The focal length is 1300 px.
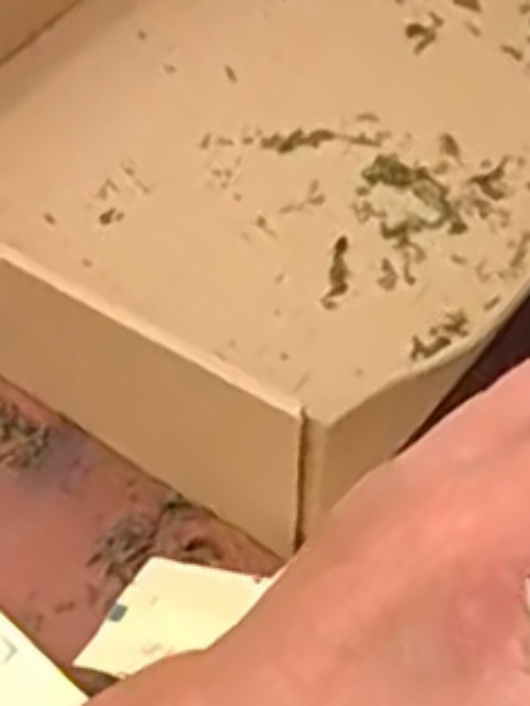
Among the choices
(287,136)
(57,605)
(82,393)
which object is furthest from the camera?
(287,136)

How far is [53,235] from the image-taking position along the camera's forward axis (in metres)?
0.528

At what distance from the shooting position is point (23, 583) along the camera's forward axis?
43.5 cm

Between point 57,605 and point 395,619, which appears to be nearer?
point 395,619

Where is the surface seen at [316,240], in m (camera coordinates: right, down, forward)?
(0.021, -0.044, 0.527)

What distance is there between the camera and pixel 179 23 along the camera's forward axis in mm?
607

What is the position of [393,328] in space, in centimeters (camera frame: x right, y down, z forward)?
(4.9, -0.9, 50.3)

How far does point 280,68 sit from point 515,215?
127 millimetres

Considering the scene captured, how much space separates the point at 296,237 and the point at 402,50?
12.0 centimetres

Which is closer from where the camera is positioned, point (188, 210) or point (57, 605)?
point (57, 605)

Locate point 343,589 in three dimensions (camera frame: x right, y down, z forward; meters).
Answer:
(0.018, 0.053, 0.288)

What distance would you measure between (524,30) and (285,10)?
0.108m

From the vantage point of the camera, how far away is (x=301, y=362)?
1.607 feet

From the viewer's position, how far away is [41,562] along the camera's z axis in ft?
1.441

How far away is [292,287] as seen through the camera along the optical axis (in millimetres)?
511

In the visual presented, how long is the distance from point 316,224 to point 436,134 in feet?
0.235

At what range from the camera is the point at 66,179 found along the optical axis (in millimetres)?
547

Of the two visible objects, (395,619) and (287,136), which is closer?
(395,619)

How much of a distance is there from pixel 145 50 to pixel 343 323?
0.174 metres

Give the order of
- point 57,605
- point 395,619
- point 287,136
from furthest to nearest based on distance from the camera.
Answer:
point 287,136, point 57,605, point 395,619

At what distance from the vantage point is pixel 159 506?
17.86 inches

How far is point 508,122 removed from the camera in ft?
1.864

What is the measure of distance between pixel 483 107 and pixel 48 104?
0.187 metres
